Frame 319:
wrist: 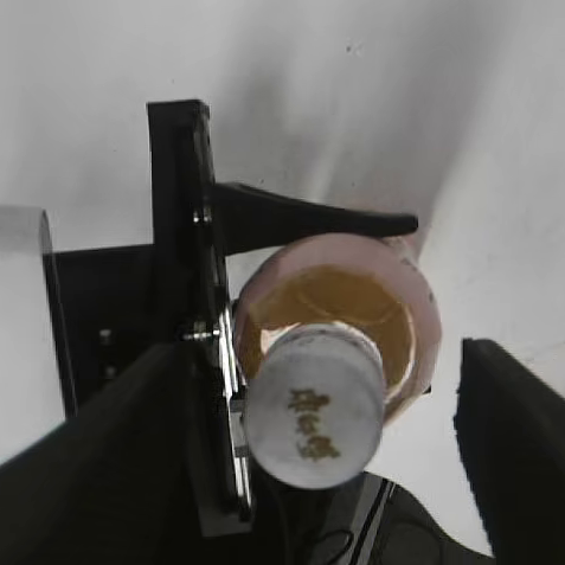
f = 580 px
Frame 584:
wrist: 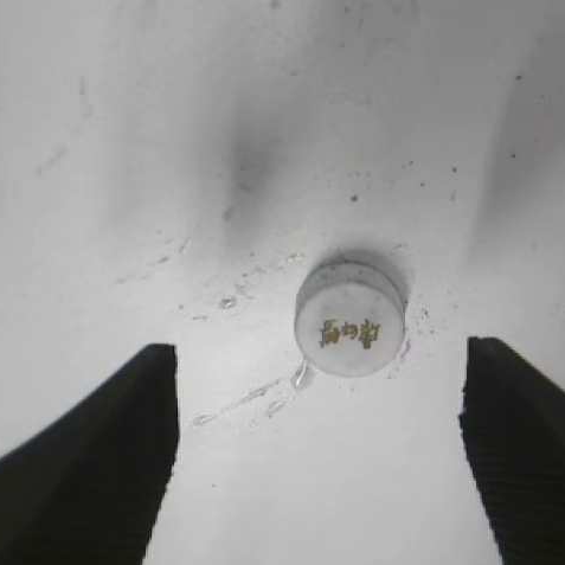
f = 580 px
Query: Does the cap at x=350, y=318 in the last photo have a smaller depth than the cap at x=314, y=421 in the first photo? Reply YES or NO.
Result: NO
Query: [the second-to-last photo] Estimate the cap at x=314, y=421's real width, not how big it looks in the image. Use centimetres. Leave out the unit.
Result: 2.8
